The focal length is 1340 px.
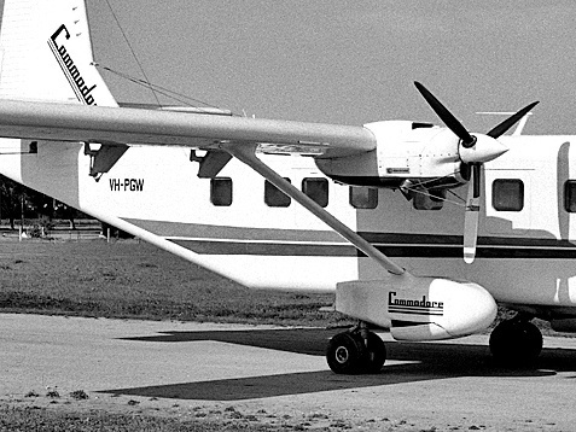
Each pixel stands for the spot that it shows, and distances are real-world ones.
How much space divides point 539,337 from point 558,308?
40.9 inches

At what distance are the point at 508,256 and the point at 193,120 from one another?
4931 millimetres

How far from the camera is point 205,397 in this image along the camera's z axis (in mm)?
15534

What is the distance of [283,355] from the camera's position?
20500mm

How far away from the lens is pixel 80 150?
2240cm

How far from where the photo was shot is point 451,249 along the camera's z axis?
18.9 meters

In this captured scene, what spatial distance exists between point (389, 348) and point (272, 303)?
8.34m

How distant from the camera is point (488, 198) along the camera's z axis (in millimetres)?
18748

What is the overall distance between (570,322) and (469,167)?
11.4 ft

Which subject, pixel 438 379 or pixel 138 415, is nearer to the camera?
pixel 138 415

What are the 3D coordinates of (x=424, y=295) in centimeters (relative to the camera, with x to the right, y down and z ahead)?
(184, 107, 1793)

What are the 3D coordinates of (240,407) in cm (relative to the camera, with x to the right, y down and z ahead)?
(-52, 212, 1481)

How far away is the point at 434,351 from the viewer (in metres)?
21.5

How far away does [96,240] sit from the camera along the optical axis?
68015mm

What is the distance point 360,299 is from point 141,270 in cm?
2392

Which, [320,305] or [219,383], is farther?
[320,305]

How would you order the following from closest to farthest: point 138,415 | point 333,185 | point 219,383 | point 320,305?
point 138,415 → point 219,383 → point 333,185 → point 320,305

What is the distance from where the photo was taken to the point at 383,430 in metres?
13.2

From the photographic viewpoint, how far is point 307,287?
20.1 meters

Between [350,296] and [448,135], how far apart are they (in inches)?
108

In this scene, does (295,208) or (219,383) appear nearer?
(219,383)

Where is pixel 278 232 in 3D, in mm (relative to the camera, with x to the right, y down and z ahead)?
(-144, 249, 20434)

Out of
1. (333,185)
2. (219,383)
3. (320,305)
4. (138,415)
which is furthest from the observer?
(320,305)
